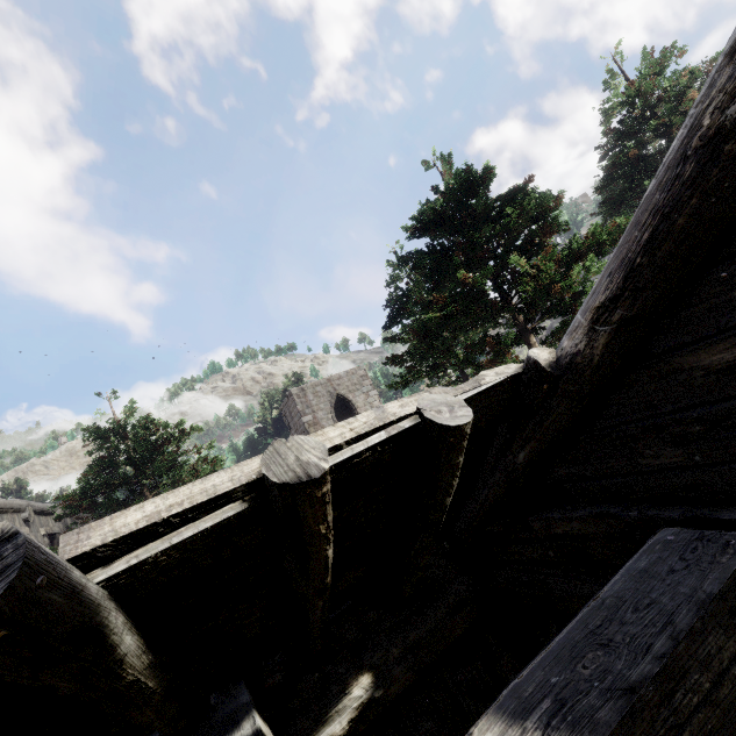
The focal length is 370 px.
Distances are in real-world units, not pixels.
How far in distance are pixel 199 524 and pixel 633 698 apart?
1.53 m

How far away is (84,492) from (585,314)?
13.0 meters

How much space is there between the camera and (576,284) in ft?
24.0

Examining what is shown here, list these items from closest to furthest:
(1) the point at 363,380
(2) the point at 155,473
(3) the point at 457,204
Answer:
1. (3) the point at 457,204
2. (2) the point at 155,473
3. (1) the point at 363,380

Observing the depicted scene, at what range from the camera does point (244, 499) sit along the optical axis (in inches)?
61.2

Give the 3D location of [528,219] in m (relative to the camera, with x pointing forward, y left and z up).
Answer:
(7.74, -3.34, 3.09)

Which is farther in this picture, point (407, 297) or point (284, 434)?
point (284, 434)

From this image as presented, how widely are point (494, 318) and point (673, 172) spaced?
299 inches

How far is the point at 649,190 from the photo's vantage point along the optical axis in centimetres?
182

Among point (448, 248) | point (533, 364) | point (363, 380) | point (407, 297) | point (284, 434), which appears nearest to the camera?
point (533, 364)

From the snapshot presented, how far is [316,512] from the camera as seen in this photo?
62.0 inches

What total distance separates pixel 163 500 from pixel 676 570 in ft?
6.96

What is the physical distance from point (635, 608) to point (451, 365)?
8698mm

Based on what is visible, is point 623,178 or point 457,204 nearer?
point 457,204

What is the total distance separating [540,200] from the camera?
7.47 metres

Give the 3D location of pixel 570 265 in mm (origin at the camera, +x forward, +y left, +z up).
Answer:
(8067, -4390, 2214)

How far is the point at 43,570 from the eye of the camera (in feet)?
3.22

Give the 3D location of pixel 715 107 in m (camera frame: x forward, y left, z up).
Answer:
(1.49, -1.39, 1.04)

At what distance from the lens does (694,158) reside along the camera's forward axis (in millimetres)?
1571

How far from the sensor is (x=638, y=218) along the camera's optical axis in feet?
6.06

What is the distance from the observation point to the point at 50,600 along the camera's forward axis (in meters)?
1.00

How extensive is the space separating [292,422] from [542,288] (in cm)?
2224

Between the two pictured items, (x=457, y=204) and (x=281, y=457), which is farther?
(x=457, y=204)
